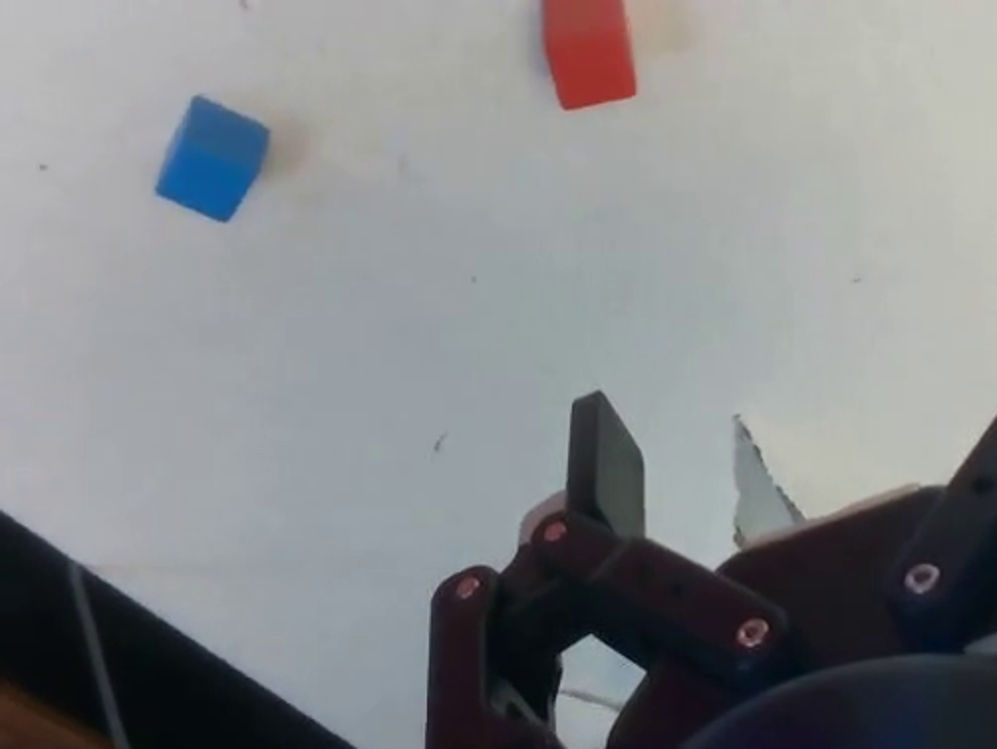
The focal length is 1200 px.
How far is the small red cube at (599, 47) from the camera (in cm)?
40.5
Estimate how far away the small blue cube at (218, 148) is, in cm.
45.7
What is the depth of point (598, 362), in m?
0.586
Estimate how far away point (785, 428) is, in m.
0.635
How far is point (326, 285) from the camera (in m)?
0.536
